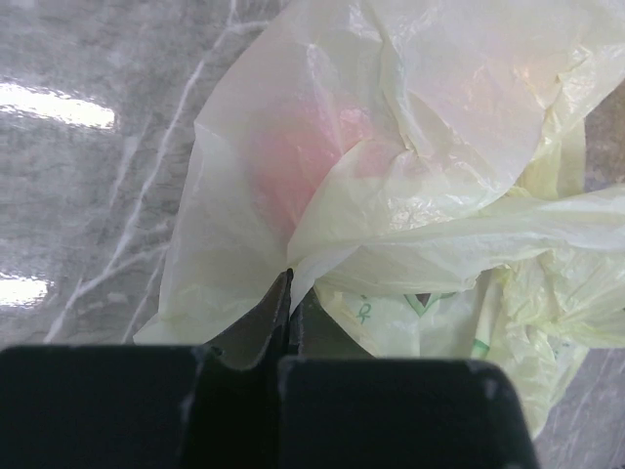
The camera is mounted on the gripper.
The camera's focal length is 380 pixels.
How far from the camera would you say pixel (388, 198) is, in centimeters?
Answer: 16 centimeters
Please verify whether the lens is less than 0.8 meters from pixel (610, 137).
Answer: yes
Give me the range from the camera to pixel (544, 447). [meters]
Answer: 0.40 meters
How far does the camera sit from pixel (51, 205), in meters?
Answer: 0.17 meters
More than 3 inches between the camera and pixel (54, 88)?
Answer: yes
